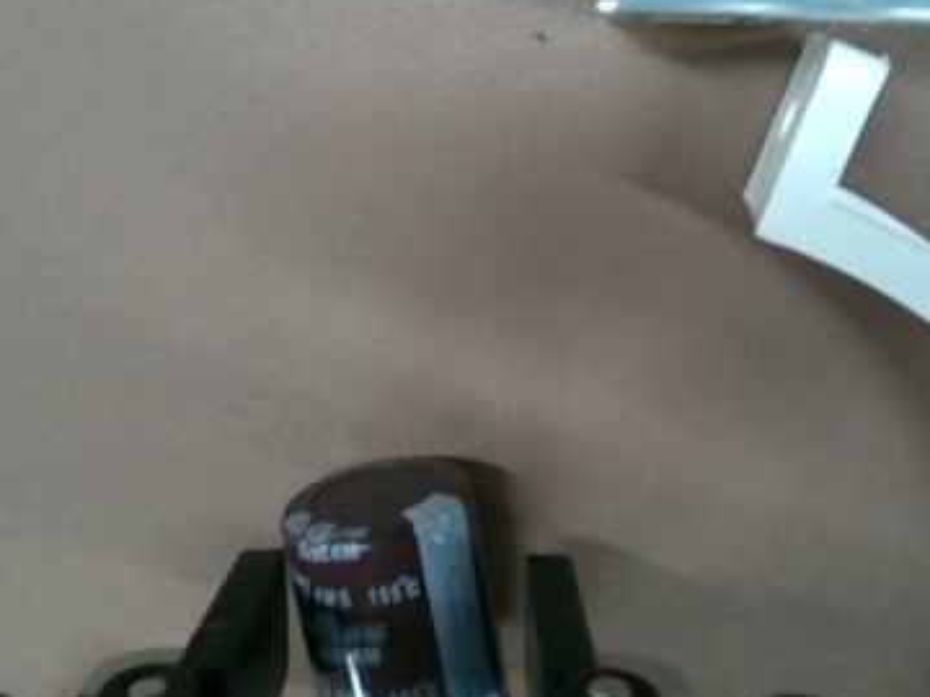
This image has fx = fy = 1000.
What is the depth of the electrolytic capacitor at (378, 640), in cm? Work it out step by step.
True span: about 2.7 cm
Edge pixels: (309, 652), (491, 623)
Span in the image = sqrt((491 - 309)^2 + (652 - 623)^2) = 184 px
Depth = focal length * true span / span in the image = 1000 * 2.7 / 184 = 14.7 cm
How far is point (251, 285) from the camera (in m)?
0.162
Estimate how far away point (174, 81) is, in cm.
15.7
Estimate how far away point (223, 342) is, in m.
0.165
